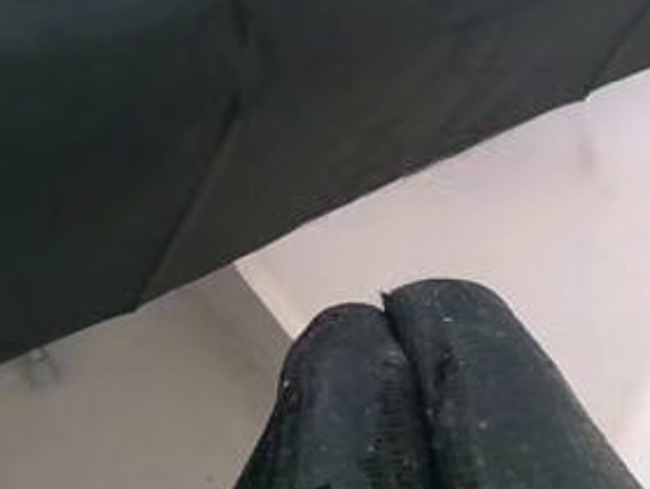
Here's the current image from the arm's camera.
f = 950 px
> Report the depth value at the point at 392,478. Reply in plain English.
That's 68 millimetres.
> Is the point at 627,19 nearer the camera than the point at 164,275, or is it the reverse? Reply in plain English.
the point at 164,275
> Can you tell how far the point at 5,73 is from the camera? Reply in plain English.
The camera is 206 millimetres from the point at 5,73.
